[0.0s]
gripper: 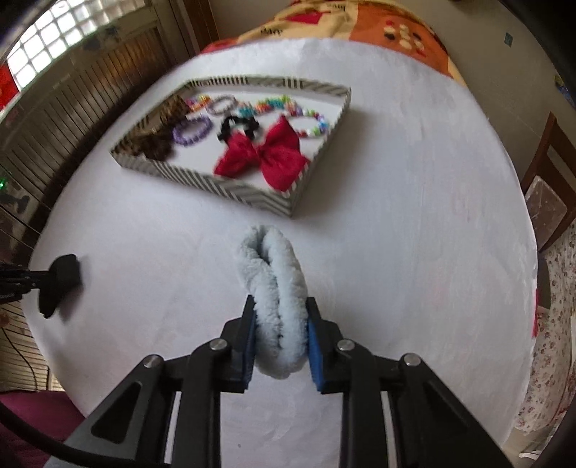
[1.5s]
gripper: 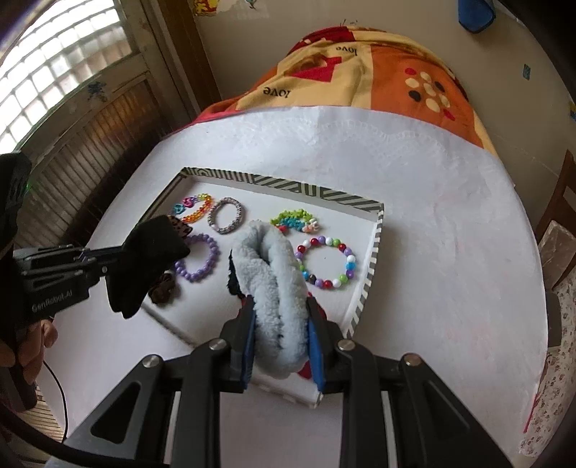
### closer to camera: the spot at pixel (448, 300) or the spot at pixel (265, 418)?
spot at pixel (265, 418)

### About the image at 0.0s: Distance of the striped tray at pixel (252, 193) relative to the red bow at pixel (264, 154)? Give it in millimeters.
61

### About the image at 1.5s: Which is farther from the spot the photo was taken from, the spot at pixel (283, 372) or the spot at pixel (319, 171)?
spot at pixel (319, 171)

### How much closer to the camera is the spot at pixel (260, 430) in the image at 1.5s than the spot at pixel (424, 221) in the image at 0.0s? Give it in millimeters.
30

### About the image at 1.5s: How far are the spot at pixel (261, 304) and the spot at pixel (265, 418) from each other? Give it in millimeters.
158

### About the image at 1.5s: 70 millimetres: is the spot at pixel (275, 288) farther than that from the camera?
yes

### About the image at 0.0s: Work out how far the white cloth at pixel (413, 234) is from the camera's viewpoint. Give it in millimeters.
187

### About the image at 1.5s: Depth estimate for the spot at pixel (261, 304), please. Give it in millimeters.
102

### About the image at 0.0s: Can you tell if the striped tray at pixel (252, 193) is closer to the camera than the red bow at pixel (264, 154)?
yes

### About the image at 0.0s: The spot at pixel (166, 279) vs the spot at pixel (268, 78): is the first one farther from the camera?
no

